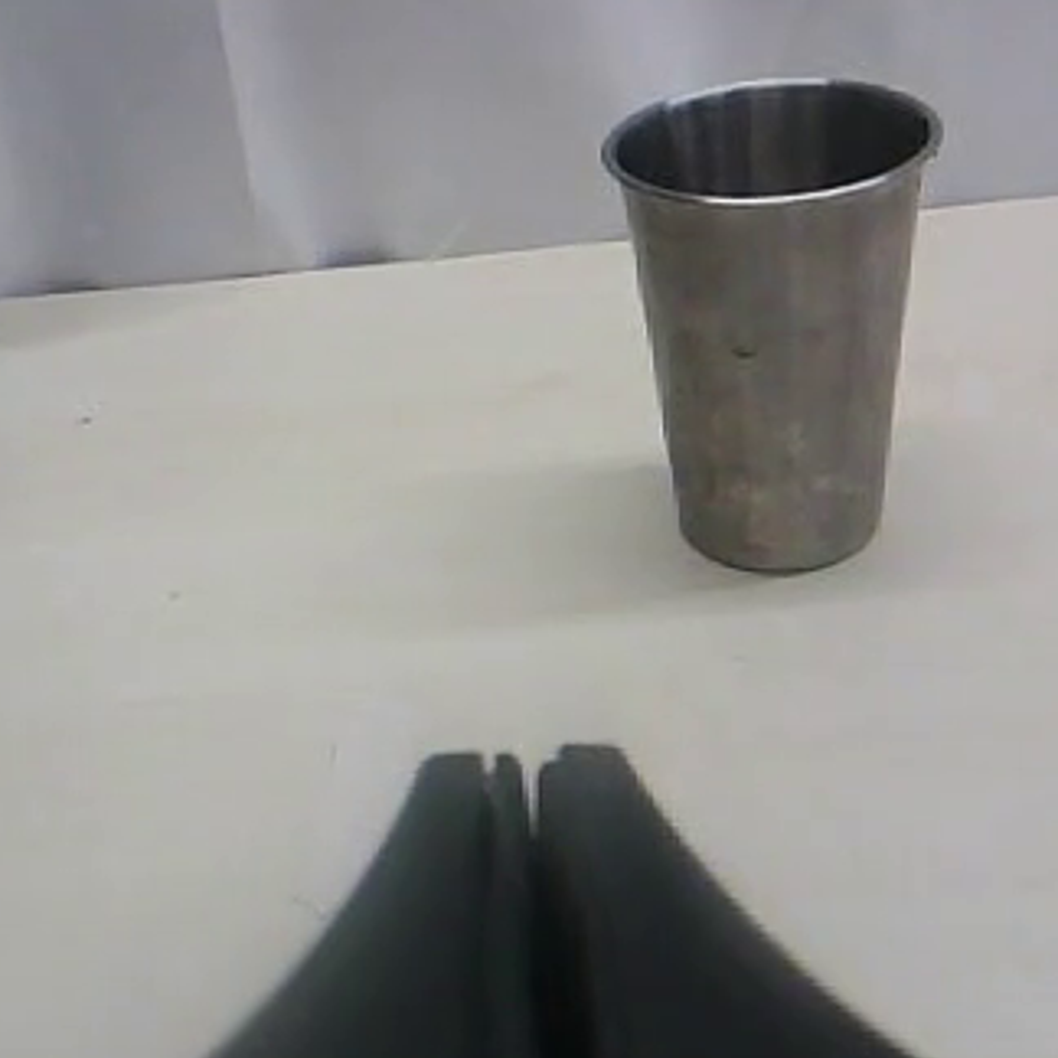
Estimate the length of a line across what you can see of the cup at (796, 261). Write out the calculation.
Physical size ≈ 13.9 cm
Endpoints: (758, 83), (858, 549)
Apparent size = sqrt((858 - 758)^2 + (549 - 83)^2) = 477 px
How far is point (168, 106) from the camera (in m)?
0.668
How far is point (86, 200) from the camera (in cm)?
68.8
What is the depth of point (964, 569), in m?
0.459
